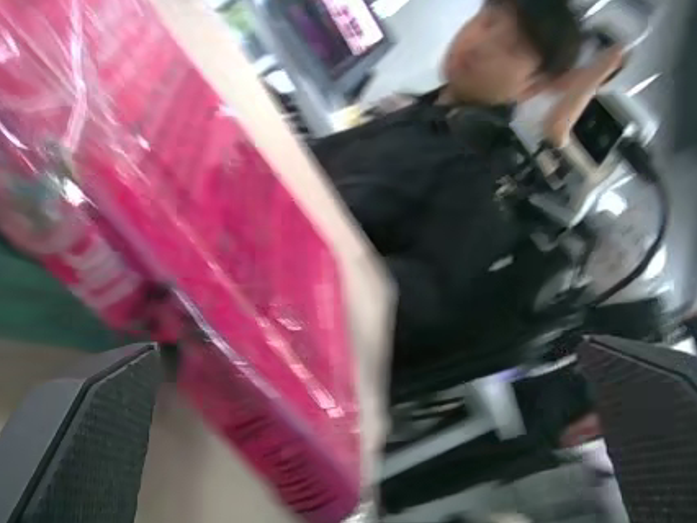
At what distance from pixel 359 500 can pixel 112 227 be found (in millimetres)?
119

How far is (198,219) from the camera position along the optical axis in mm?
206

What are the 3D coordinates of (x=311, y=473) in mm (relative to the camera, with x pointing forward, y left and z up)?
(198, 12, -66)

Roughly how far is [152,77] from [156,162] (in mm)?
52

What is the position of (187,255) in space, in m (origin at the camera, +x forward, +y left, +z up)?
(0.185, 0.046, 0.002)

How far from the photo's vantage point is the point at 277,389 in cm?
19.2

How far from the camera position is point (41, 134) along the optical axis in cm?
15.2

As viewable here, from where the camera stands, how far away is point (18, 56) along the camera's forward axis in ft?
0.519

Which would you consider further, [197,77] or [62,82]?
[197,77]

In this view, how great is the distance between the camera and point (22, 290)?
0.169 metres

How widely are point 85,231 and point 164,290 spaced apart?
25 mm

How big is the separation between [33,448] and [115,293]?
0.102 meters

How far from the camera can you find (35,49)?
0.547 ft

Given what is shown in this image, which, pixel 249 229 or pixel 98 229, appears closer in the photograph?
pixel 98 229

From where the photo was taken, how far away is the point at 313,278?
10.94 inches

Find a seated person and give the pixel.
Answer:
(472, 190)

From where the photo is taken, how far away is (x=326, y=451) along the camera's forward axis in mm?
201

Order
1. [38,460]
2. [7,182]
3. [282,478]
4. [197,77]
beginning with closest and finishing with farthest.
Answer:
[38,460] → [7,182] → [282,478] → [197,77]
